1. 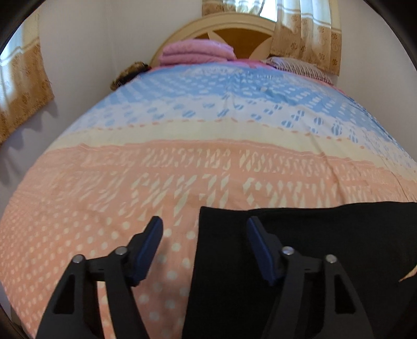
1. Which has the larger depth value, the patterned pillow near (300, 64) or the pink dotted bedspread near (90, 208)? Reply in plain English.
Of the patterned pillow near (300, 64) and the pink dotted bedspread near (90, 208), the one sitting further away is the patterned pillow.
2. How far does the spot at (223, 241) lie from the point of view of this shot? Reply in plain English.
The range from the camera to the spot at (223, 241) is 12.8 cm.
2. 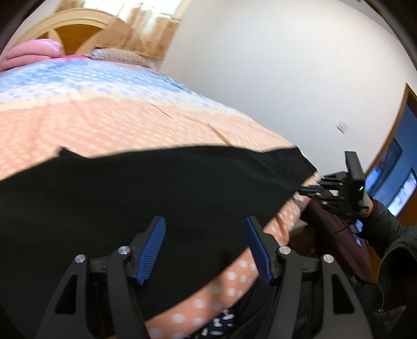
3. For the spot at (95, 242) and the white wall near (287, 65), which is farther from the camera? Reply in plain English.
Checking the spot at (95, 242) against the white wall near (287, 65), the farther from the camera turns out to be the white wall near (287, 65).
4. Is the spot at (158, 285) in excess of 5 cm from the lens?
Yes.
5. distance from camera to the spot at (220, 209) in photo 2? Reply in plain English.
The range from the camera to the spot at (220, 209) in photo 2 is 18.2 cm.
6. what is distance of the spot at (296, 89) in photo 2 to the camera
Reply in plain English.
The estimated depth of the spot at (296, 89) in photo 2 from the camera is 108.0 cm.
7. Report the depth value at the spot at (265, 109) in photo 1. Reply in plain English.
From the lens, the spot at (265, 109) in photo 1 is about 33.1 cm away.
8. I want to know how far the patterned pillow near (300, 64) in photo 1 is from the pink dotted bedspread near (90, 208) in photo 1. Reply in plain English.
The pink dotted bedspread near (90, 208) in photo 1 lies at a distance from the patterned pillow near (300, 64) in photo 1 of about 158.8 cm.
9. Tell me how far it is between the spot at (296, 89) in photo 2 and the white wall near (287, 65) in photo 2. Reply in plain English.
The 3D distance between the spot at (296, 89) in photo 2 and the white wall near (287, 65) in photo 2 comes to 26.7 cm.
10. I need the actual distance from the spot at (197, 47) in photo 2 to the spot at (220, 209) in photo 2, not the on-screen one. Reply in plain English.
The vector from the spot at (197, 47) in photo 2 to the spot at (220, 209) in photo 2 has a length of 224.6 cm.
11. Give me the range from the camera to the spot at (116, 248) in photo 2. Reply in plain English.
The spot at (116, 248) in photo 2 appears at a camera distance of 9.8 cm.
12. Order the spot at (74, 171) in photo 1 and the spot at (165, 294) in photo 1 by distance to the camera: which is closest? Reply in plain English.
Between the spot at (165, 294) in photo 1 and the spot at (74, 171) in photo 1, the nearer to the camera turns out to be the spot at (165, 294) in photo 1.
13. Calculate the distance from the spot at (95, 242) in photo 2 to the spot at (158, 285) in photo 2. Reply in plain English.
The distance from the spot at (95, 242) in photo 2 to the spot at (158, 285) in photo 2 is 5.7 cm.
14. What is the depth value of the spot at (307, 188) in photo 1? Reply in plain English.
Relative to the camera, the spot at (307, 188) in photo 1 sits at a depth of 17.6 cm.
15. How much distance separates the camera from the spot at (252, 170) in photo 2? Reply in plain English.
Relative to the camera, the spot at (252, 170) in photo 2 sits at a depth of 27.7 cm.
